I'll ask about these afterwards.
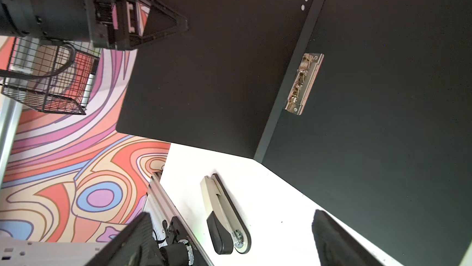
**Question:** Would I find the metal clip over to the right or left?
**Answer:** right

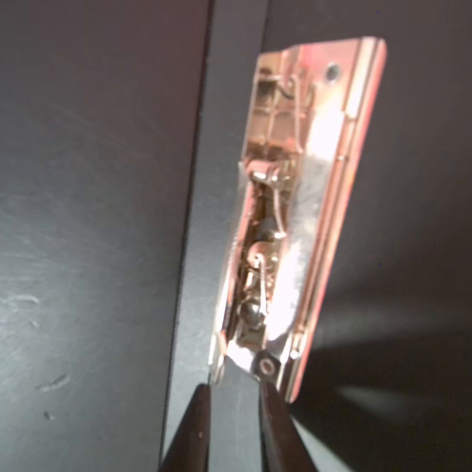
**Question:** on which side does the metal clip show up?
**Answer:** right

